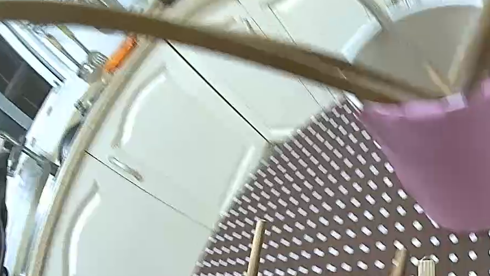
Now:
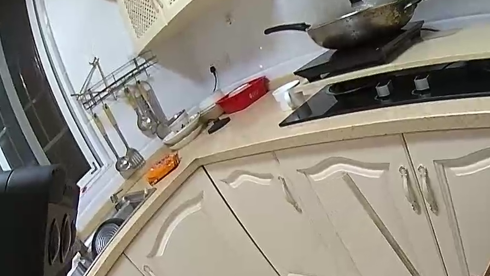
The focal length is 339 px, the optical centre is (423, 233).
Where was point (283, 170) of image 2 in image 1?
[244, 9]
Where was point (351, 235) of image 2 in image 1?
hidden
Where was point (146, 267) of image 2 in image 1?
[112, 158]
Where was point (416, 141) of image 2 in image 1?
out of view
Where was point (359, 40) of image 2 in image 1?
out of view
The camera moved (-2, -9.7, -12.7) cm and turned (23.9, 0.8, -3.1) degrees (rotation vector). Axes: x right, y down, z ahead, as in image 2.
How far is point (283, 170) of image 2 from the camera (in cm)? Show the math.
In image 1: (244, 9)
Lens distortion: too large to triangulate
Estimated depth ~ 88.7 cm
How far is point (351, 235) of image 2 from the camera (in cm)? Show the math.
In image 1: hidden, so can't triangulate
Estimated depth ~ 101.5 cm
